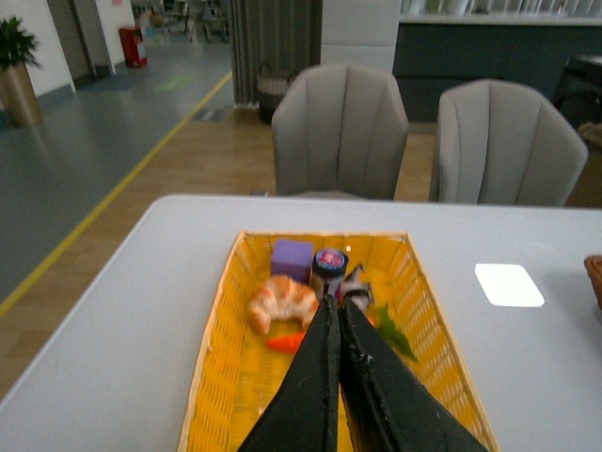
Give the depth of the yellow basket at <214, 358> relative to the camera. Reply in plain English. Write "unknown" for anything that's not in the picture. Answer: Maybe 42 cm.
